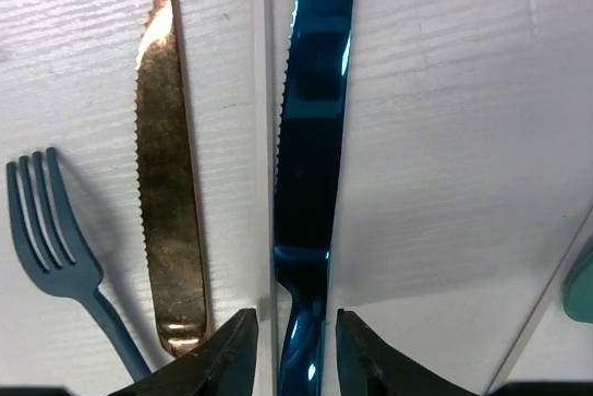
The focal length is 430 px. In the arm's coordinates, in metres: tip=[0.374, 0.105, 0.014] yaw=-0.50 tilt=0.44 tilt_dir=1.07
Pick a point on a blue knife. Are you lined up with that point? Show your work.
Blue knife: at (306, 163)
Where the gripper would land: (295, 305)
Gap right in the image ≈ 0.005 m
Gap up in the image ≈ 0.052 m
Image right, in the arm's axes = (cos(yaw), sin(yaw)) = (cos(-0.50), sin(-0.50)) = (0.878, -0.479)
Image up, in the arm's axes = (-sin(yaw), cos(yaw)) = (0.479, 0.878)
Move = gap right · image right + gap up · image up = 0.005 · (0.878, -0.479) + 0.052 · (0.479, 0.878) = (0.029, 0.043) m
New position = tip + move = (0.374, 0.105) + (0.029, 0.043) = (0.403, 0.148) m
Distance to move = √(0.029² + 0.043²) = 0.052 m
Lined up (within 0.02 m)? 0.052 ≥ 0.02, so no
